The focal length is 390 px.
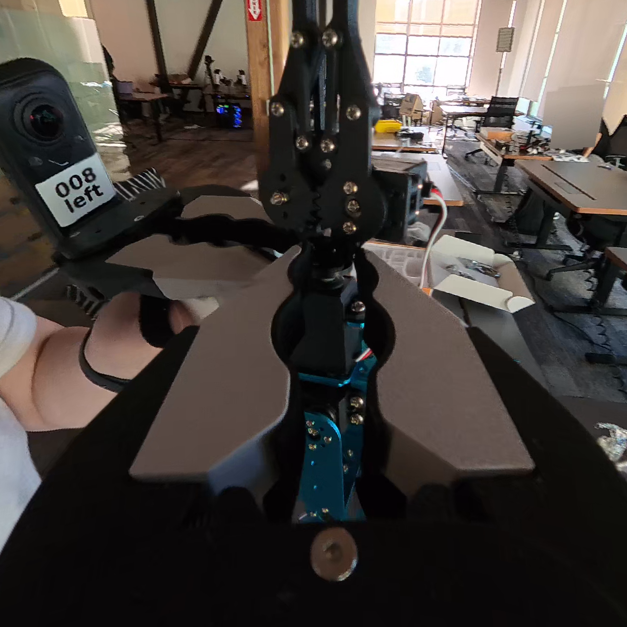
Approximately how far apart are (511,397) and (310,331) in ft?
0.316

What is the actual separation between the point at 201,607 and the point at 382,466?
0.039 m

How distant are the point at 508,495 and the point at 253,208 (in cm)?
16.5

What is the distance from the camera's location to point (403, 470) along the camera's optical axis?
0.073m

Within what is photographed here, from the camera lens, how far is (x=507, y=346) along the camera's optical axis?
1.200 meters

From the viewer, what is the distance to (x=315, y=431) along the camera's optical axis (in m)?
0.169

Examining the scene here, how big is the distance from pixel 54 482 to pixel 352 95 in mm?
119

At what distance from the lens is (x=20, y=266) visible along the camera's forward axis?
2811mm

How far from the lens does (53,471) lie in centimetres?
7.0

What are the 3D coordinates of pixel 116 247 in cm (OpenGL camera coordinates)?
(-10.1, 3.5, -20.9)

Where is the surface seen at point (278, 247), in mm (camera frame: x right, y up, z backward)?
(-16, 31, -180)

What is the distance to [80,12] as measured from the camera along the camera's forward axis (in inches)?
115.66

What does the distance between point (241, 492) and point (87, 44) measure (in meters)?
4.081

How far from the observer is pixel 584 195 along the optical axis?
2.260 metres

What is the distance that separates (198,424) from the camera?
7.5cm

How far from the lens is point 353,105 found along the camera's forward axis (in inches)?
4.62

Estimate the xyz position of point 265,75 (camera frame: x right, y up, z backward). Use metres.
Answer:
(-0.371, 1.921, -3.013)
